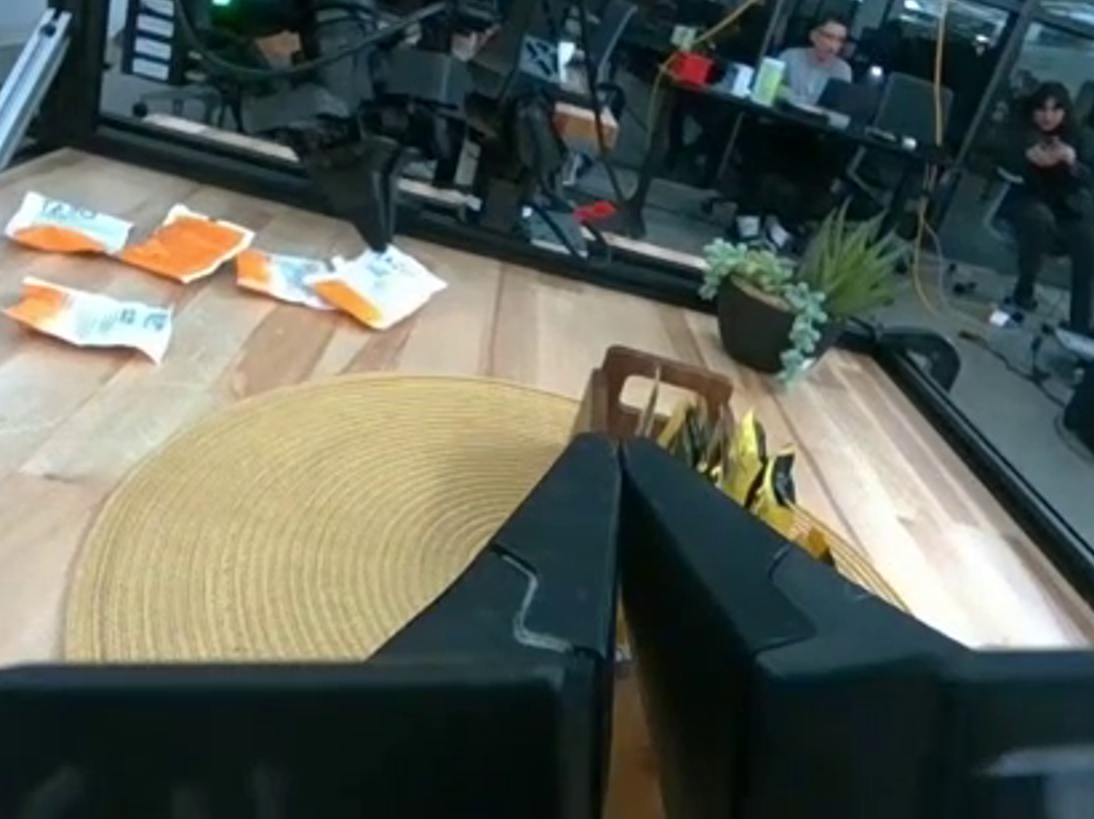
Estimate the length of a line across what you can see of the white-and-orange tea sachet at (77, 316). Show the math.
Physical span ≈ 7.6 cm
Opposite edges: (19, 304), (170, 337)
Apparent span = √((170 - 19)² + (337 - 304)²) = 155 px
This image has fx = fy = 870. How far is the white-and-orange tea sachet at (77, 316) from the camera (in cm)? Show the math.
Depth = focal length × physical span / apparent span = 870 × 7.6 / 155 = 42.7 cm
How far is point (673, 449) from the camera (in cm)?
33.2
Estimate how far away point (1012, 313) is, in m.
3.824
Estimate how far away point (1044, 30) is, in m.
3.828
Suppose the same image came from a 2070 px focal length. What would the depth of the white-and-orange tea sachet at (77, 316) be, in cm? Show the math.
Depth = focal length × physical span / apparent span = 2070 × 7.6 / 155 = 101.5 cm
